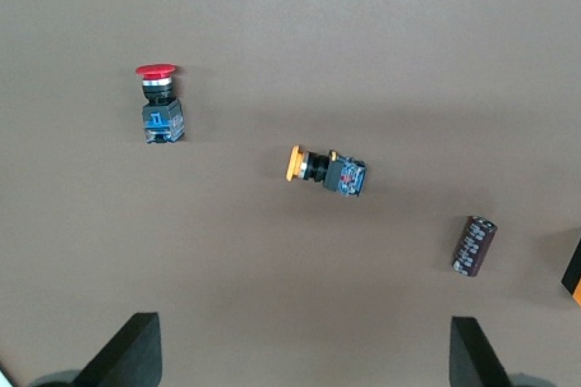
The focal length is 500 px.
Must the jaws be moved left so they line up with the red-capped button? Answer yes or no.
yes

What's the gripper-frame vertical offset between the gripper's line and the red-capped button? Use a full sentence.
Measured in the wrist cam image, the red-capped button's vertical distance from the end effector's aim line is 99mm up.

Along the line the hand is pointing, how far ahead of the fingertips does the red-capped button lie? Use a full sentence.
Along the gripper's pointing direction, the red-capped button lies ahead of the fingertips by 341mm.

